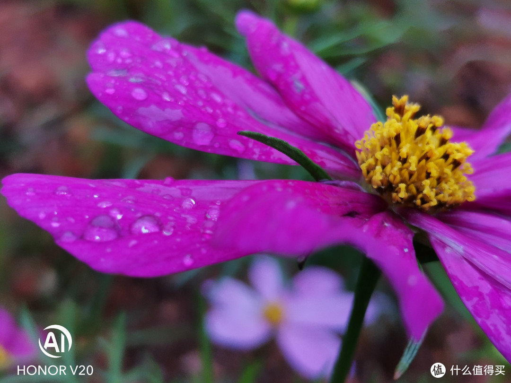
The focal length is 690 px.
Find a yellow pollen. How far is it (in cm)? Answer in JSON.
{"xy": [415, 160], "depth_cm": 8.4}
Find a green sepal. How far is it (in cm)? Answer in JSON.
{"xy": [289, 153], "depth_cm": 7.1}
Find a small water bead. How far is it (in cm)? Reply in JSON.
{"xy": [101, 229], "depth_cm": 6.9}
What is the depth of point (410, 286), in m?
0.060
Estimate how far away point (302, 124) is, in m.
0.093
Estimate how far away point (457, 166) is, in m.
0.087
